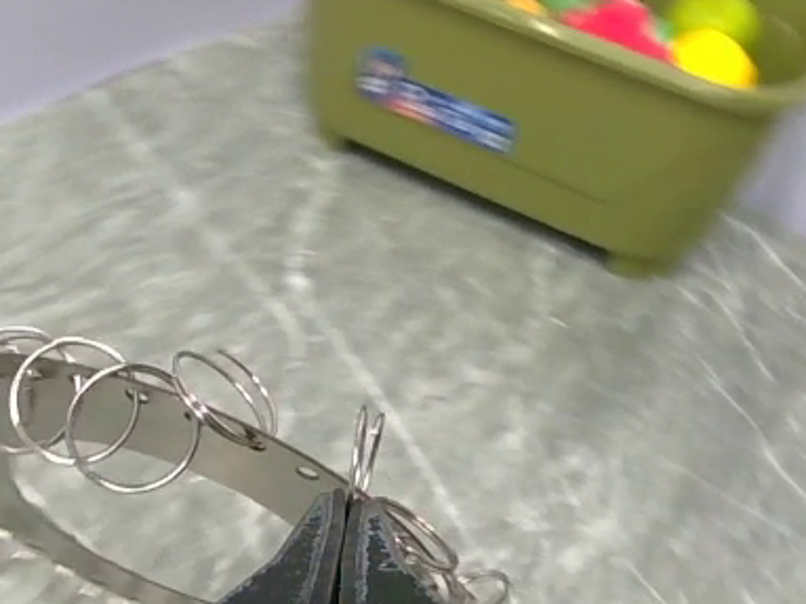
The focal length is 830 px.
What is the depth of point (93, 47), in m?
0.664
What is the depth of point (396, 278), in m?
0.586
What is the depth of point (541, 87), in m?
0.534
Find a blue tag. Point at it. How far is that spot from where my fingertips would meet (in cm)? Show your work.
Where the fingertips would meet: pixel (351, 515), depth ≈ 14.9 cm
Blue tag: pixel (384, 85), depth ≈ 59.2 cm
Ahead = object depth − fingertip depth = 59.2 − 14.9 = 44.3 cm
Right of the fingertips ≈ 0.6 cm
Down from the fingertips ≈ -25.7 cm
Straight-line distance = √(ahead² + right² + down²) = √(44.3² + 0.6² + (-25.7)²) = 51.2 cm
